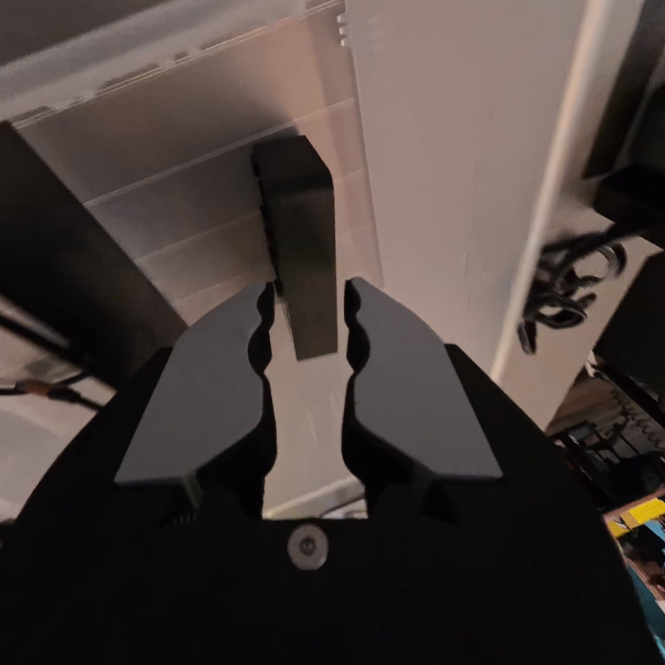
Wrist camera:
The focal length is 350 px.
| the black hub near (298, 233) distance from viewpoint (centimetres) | 13 |
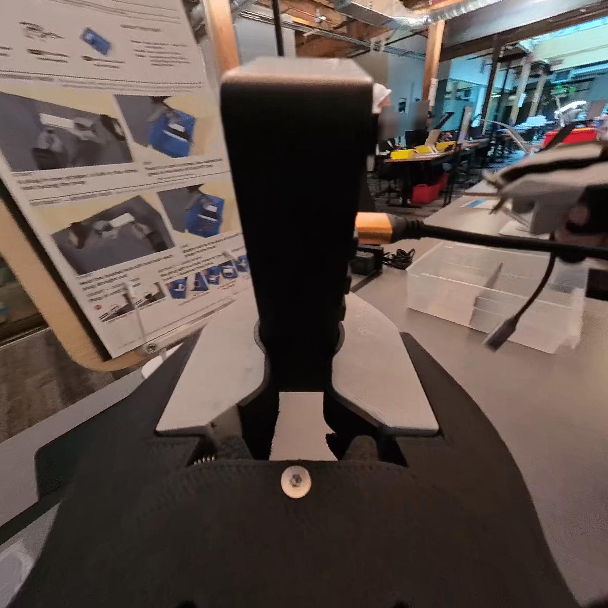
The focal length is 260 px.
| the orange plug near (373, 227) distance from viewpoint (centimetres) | 9 |
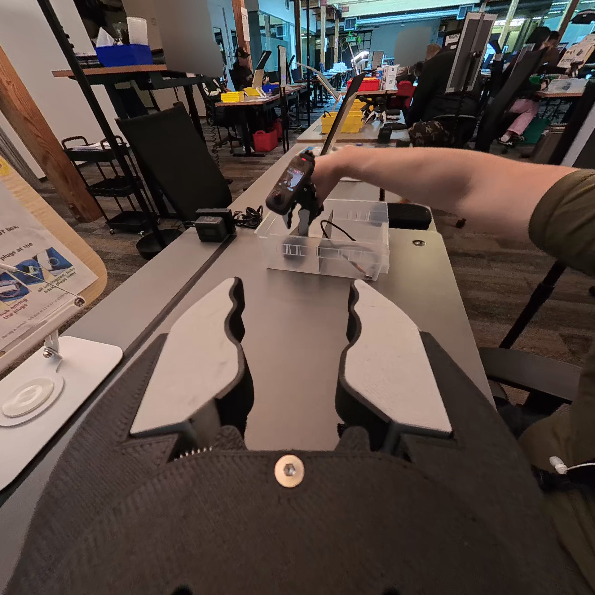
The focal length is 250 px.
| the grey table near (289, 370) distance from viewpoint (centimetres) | 41 |
